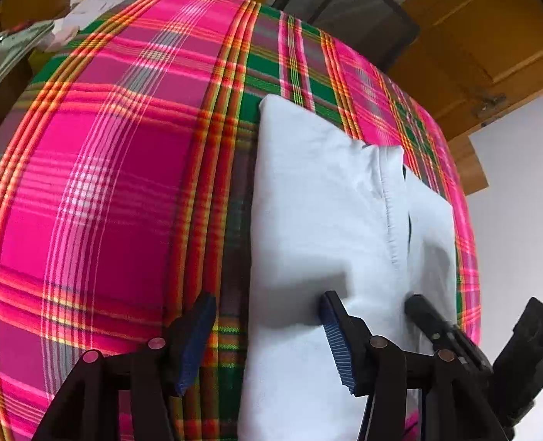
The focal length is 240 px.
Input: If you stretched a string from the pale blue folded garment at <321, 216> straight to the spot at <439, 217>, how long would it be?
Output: 20.6 cm
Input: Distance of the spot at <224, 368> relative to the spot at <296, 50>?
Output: 34.8 cm
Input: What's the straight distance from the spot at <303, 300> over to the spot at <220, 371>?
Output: 6.2 cm
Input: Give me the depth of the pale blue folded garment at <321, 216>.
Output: 14.7 cm
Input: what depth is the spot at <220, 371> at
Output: 11.0 cm
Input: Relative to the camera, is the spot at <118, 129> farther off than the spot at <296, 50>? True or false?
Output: false
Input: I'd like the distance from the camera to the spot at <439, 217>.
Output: 24.6 cm
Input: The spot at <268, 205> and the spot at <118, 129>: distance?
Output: 11.1 cm
